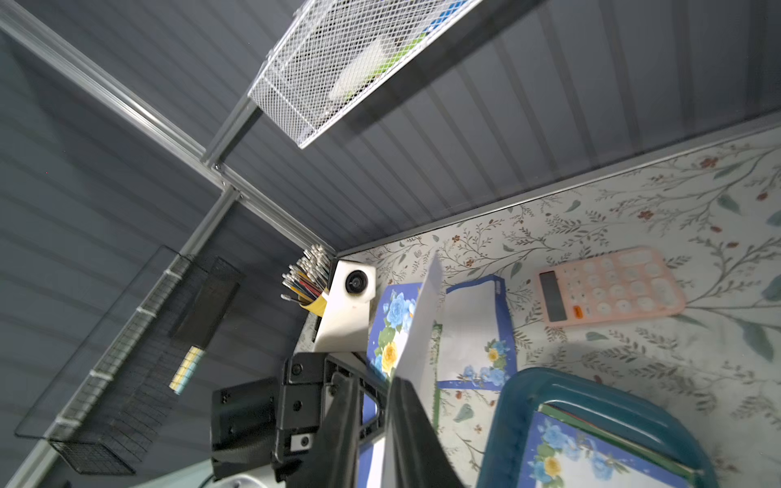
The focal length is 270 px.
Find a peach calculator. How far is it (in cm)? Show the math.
Pixel: (622, 285)
Endpoints: (605, 254), (615, 320)
Size in pixels = √((615 - 605)² + (320 - 254)²) = 67 px
True size ≈ 8.3 cm
Depth = focal length × true size / size in pixels = 270 × 8.3 / 67 = 33.4 cm
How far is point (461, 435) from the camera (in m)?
0.388
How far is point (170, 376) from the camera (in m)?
0.536
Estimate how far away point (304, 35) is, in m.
0.387
